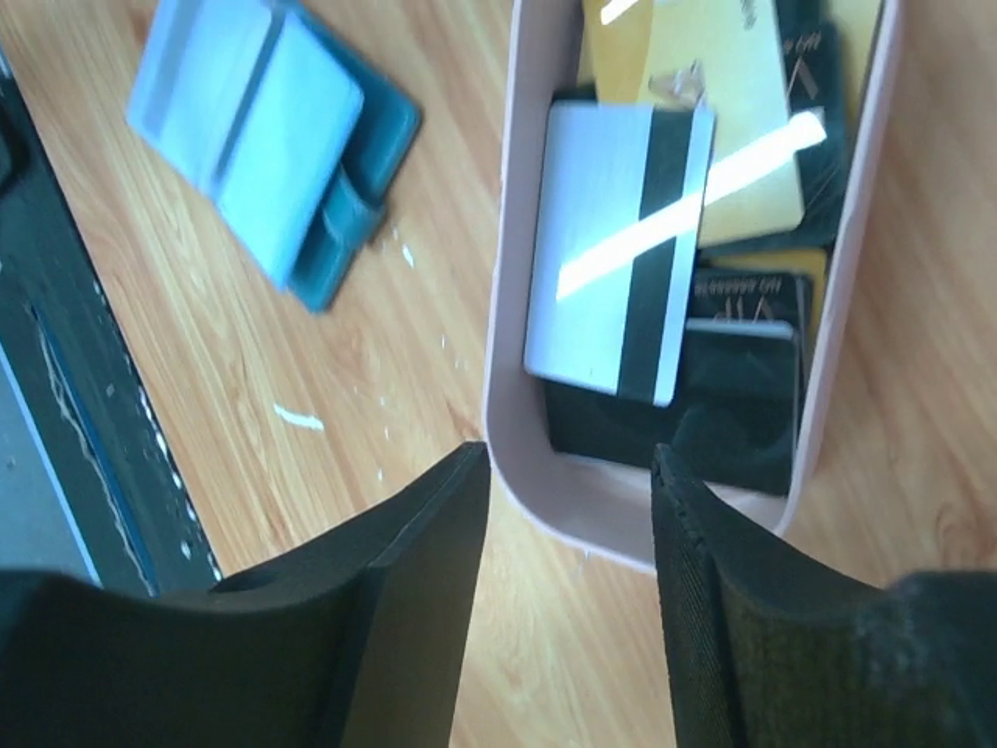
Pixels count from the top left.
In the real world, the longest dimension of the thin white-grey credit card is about 0.09m.
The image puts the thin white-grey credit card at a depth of 0.20m.
